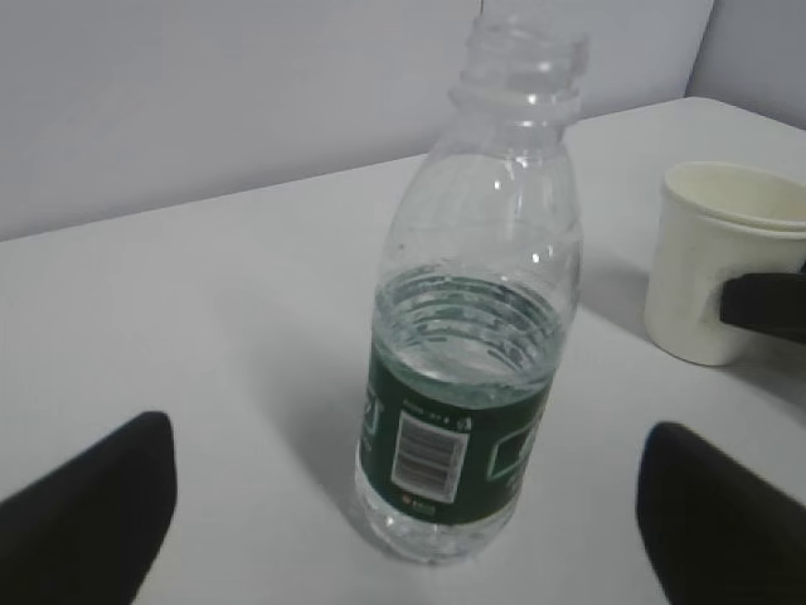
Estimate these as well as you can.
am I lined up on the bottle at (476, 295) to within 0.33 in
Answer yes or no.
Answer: No
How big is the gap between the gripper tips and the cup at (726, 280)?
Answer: 23.3 cm
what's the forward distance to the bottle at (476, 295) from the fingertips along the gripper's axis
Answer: 5.4 cm
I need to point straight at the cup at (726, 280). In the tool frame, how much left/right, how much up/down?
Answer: 14.8 cm to the right and 2.9 cm down
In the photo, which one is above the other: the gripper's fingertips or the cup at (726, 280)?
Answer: The cup at (726, 280)
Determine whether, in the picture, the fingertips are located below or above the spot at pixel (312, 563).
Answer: Above
